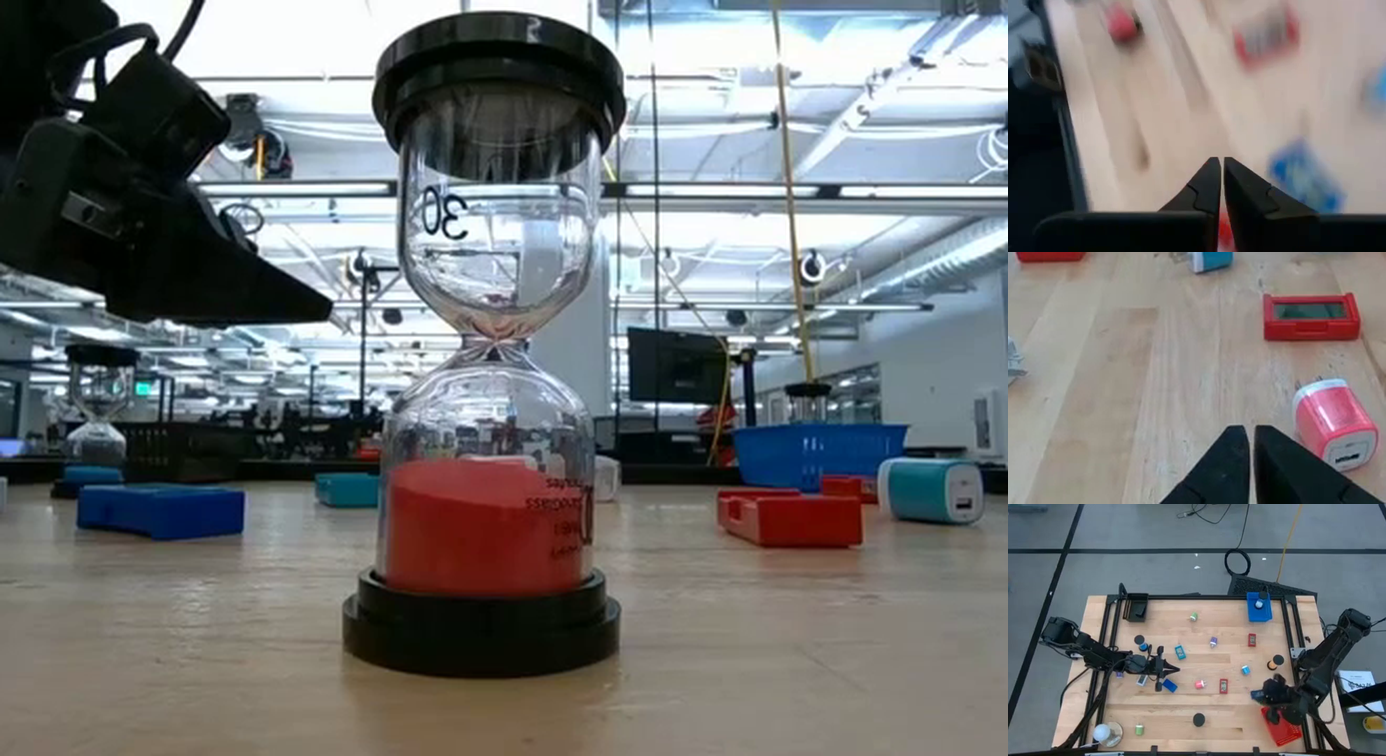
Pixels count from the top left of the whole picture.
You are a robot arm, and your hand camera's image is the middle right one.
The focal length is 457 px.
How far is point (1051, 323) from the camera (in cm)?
34.6
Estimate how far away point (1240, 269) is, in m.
0.390
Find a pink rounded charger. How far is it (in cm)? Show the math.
Location: (1334, 420)
Edges: (1305, 386), (1360, 467)
Apparent size = sqrt((1360 - 1305)**2 + (467 - 386)**2) = 98 px
True size ~ 4.5 cm
Distance = focal length * true size / apparent size = 457 * 4.5 / 98 = 21.0 cm
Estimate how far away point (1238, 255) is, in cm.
41.0
